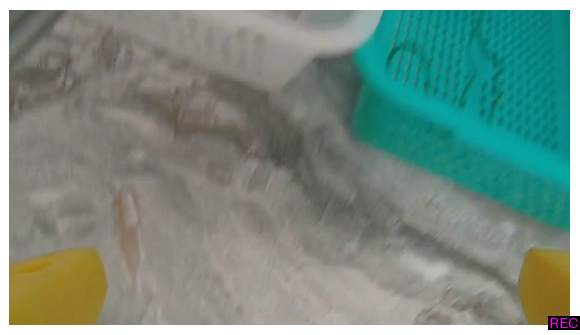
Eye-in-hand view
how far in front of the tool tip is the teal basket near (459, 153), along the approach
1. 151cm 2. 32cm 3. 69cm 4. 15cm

4. 15cm

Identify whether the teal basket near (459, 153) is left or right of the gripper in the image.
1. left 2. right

2. right

